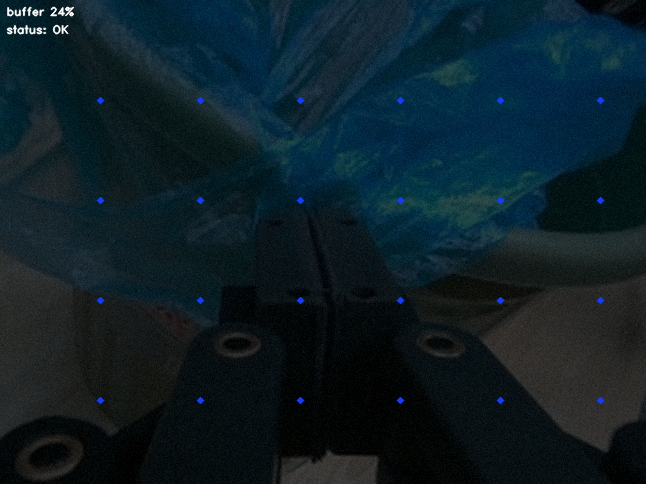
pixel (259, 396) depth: 6.2 cm
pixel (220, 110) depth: 12.3 cm
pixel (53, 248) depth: 15.2 cm
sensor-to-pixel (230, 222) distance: 12.5 cm
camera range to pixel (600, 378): 41.1 cm
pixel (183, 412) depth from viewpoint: 5.9 cm
